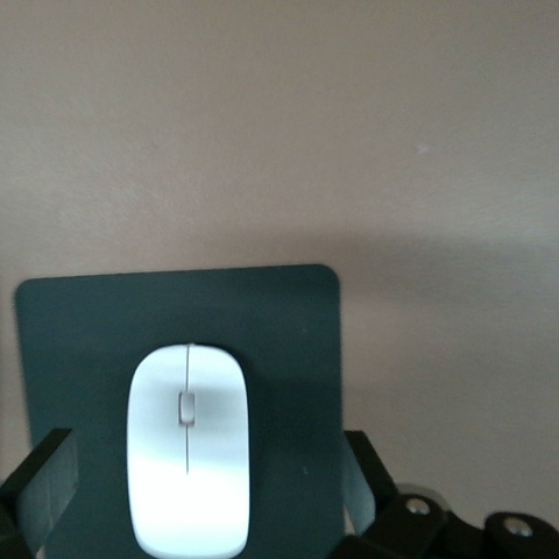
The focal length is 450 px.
Work out how far the gripper fingertips are from the white mouse. Answer in a sentence. -> The white mouse is 5.8 cm away.
